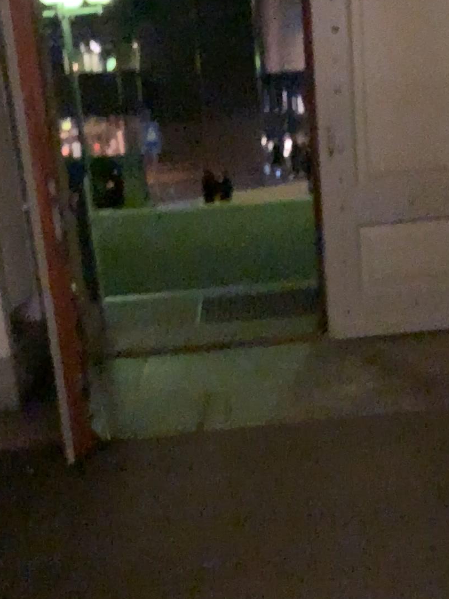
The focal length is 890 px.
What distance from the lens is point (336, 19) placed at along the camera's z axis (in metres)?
4.72

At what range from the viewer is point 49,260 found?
11.5ft

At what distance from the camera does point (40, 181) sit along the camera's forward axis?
348 cm

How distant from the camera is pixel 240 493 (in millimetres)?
3365

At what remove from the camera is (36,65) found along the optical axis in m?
3.39

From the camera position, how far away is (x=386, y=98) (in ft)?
15.7

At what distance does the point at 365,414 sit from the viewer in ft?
13.2

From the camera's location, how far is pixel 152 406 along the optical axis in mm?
4380

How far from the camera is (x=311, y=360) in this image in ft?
15.9

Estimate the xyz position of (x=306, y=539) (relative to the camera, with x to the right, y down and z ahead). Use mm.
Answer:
(277, 810, 2974)
